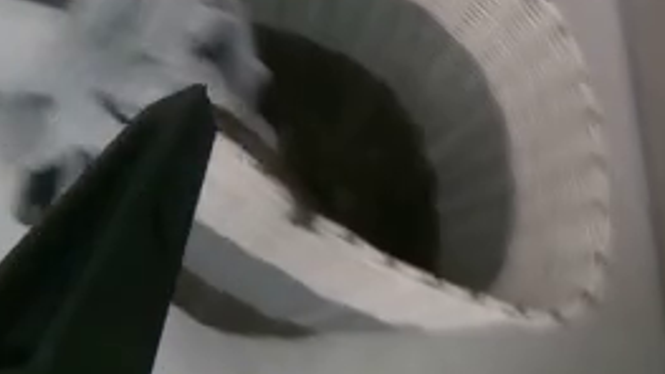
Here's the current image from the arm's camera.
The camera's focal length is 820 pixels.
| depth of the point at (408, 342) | 107.1 centimetres |
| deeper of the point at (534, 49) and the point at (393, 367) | the point at (393, 367) |
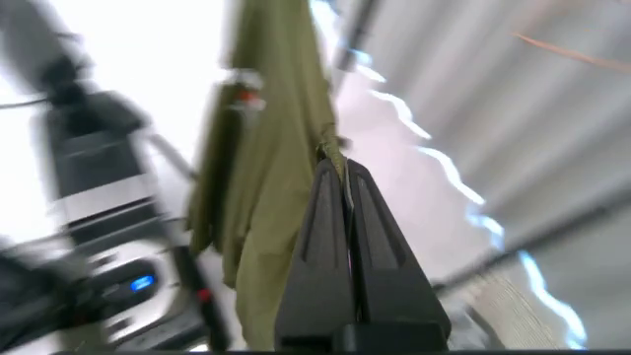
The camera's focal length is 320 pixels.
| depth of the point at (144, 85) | 134.8 centimetres |
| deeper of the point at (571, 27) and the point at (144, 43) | the point at (144, 43) |
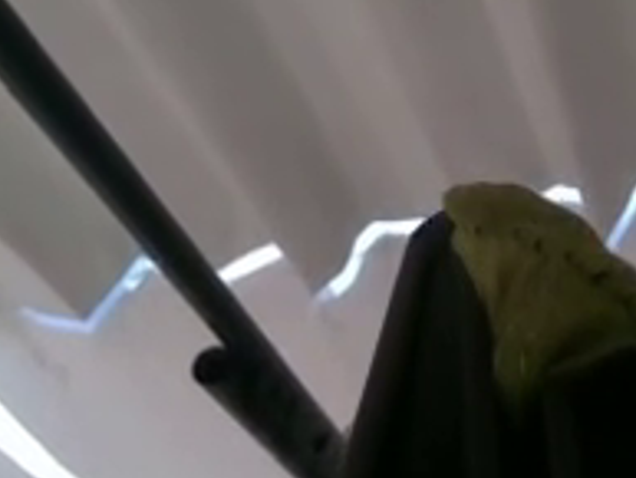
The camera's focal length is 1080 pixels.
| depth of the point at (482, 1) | 120.0 centimetres |
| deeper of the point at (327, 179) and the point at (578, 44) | the point at (327, 179) |
